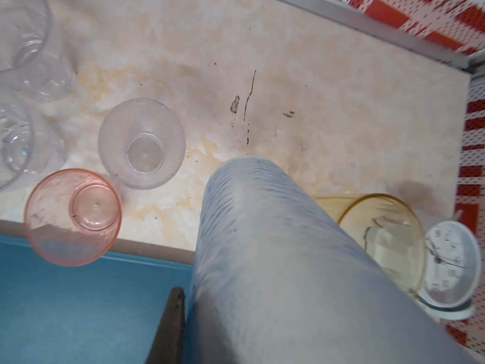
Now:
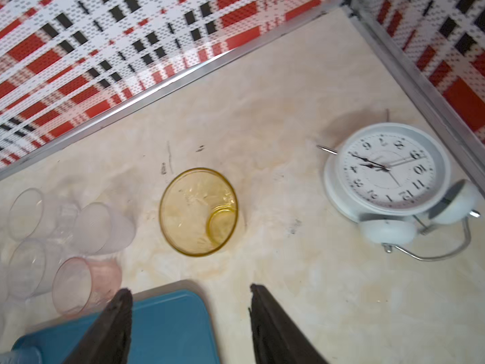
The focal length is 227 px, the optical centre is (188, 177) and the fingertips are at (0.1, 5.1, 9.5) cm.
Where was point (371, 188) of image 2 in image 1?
[426, 275]
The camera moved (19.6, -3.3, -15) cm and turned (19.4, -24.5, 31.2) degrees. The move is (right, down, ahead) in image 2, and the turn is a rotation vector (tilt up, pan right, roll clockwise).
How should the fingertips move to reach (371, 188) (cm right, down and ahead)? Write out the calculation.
In image 1: (426, 275)
Lens distortion: small
With the camera's turn undone = (426, 275) rotated by (-19.4, 24.5, -31.2) degrees = (1099, 149)
Disparity in x = 1099 - 371 = 728 px
Pixels from centre = 1099 - 188 = 911 px
Depth = (focal length × move right - pixels from centre × move ahead) / disparity = (227 × 19.6 - 911 × (-15)) / 728 = (4449.2 - (-13665)) / 728 = 18114.2 / 728 = 24.9 cm
Right of the camera = (x - centre x) × depth / focal length = (371 - 188) × 24.9 / 227 = 20.1 cm
Down from the camera = (y - centre y) × depth / focal length = (188 - 177) × 24.9 / 227 = 1.2 cm
Offset = (right, down, depth) - fingertips = (20.1, 1.2, 24.9) - (0.1, 5.1, 9.5) = (20.0, -3.9, 15.4) cm
Would closing now pinch that exact spot? no
